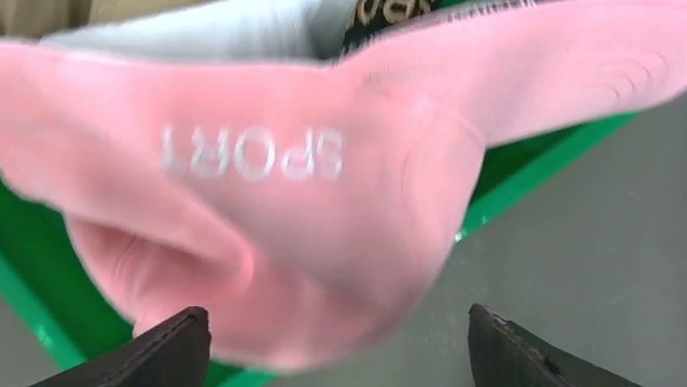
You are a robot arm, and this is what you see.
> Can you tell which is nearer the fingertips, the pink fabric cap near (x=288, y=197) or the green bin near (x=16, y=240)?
the pink fabric cap
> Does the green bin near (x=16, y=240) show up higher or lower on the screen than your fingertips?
higher
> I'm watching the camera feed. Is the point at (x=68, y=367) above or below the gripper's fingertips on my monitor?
below
